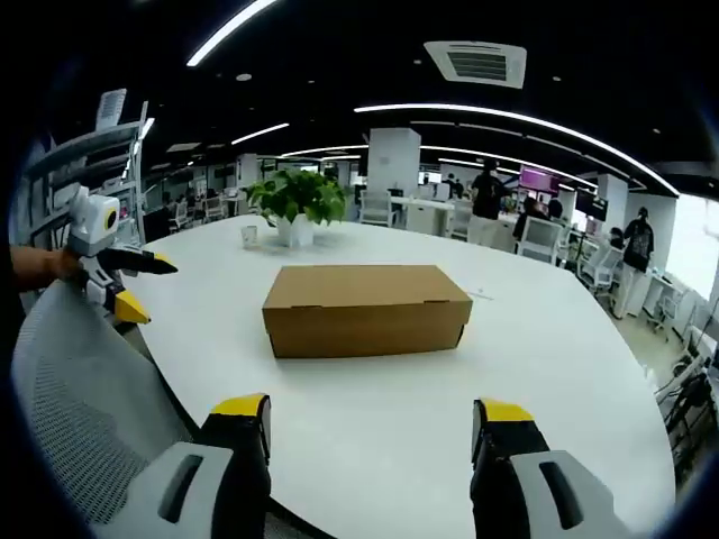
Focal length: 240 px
In camera coordinates, pixel [225, 184] has a depth of 525 centimeters.
Between pixel [183, 177] and pixel [397, 325], the lens is nearest to pixel [397, 325].
Out of pixel [517, 312] and pixel [267, 437], closest to the camera is pixel [267, 437].
The z-distance from the camera to pixel [258, 166] is 534 centimeters.
Pixel [245, 210] appears at a camera distance of 465 centimeters.
The distance of pixel [183, 177] from pixel [267, 437] is about 716 centimeters.
